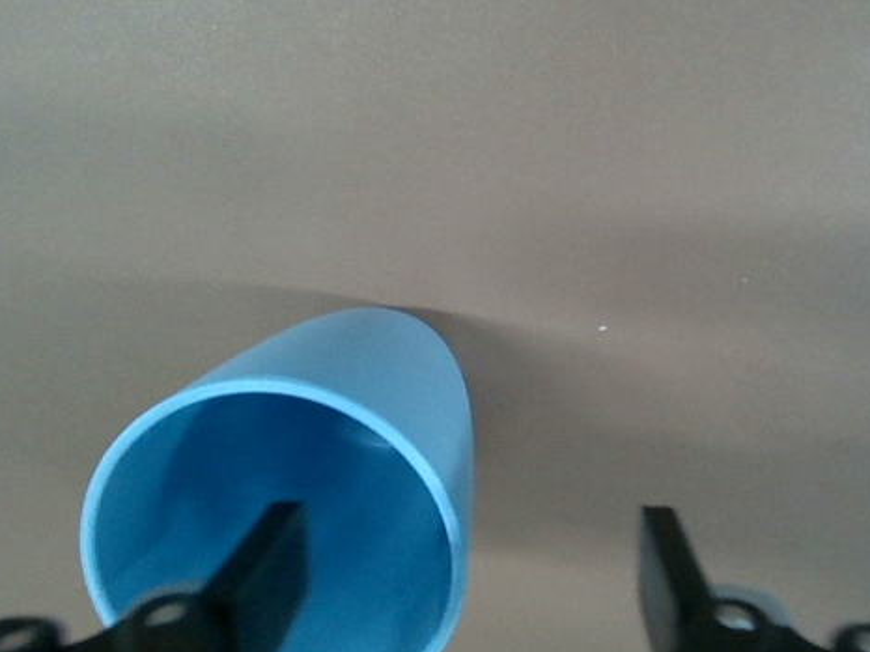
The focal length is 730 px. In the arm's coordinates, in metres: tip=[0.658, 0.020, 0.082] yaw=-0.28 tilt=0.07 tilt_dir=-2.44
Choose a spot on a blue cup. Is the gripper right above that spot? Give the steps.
Blue cup: pixel (174, 503)
Where the gripper would land: (478, 535)
Gap right in the image ≈ -0.073 m
Gap up in the image ≈ 0.004 m
Image right, in the arm's axes = (cos(yaw), sin(yaw)) = (cos(-0.28), sin(-0.28)) = (0.961, -0.276)
Image up, in the arm's axes = (-sin(yaw), cos(yaw)) = (0.276, 0.961)
Move = gap right · image right + gap up · image up = -0.073 · (0.961, -0.276) + 0.004 · (0.276, 0.961) = (-0.069, 0.024) m
Goal = tip + move = (0.658, 0.020) + (-0.069, 0.024) = (0.589, 0.044) m
Distance to move = √((-0.069)² + 0.024²) = 0.073 m
Lined up (within 0.02 m)? 0.073 ≥ 0.02, so no
